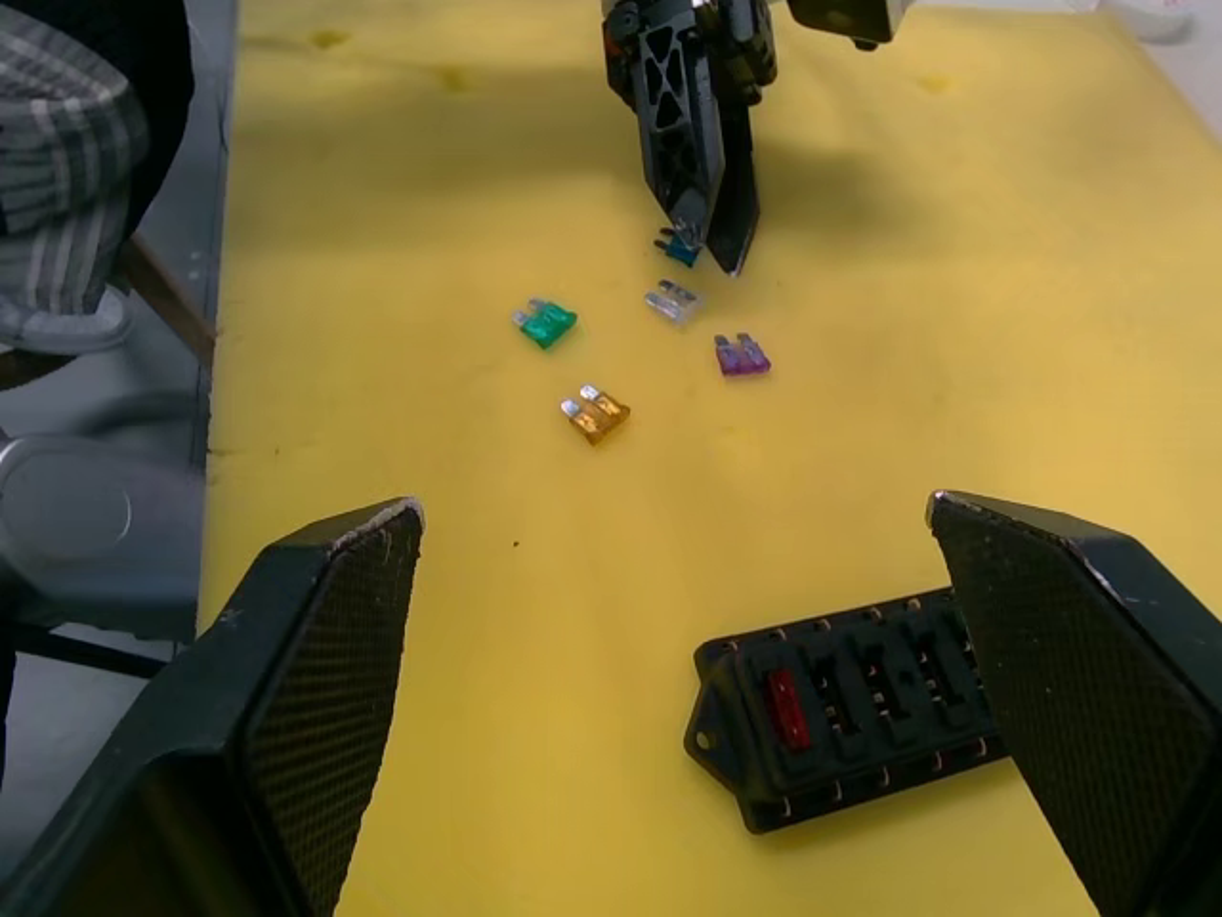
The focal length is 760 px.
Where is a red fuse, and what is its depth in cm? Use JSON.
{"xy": [783, 692], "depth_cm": 18.6}
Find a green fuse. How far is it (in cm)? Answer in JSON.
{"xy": [545, 323], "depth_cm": 27.3}
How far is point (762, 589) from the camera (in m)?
0.237
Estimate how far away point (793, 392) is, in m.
0.282
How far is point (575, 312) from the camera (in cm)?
28.2
